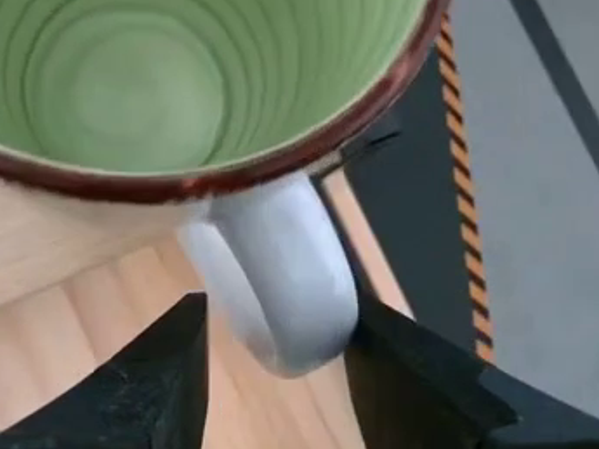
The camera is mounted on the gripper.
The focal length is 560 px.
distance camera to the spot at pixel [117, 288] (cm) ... 29.0
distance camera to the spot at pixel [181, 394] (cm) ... 7.0
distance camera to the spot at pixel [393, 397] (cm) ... 8.3
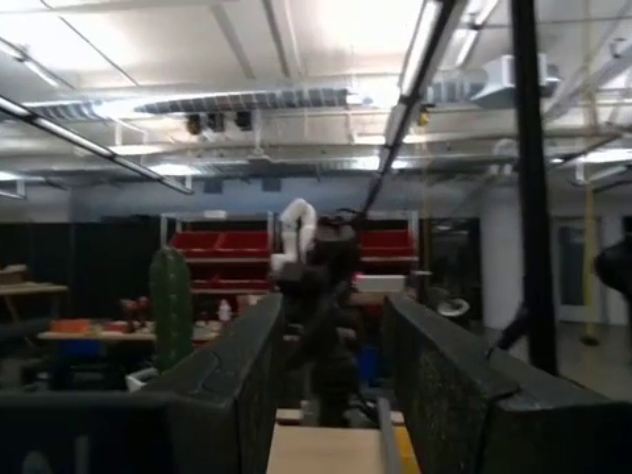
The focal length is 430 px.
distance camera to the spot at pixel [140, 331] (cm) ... 308.8
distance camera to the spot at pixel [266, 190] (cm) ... 505.1
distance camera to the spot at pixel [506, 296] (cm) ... 460.6
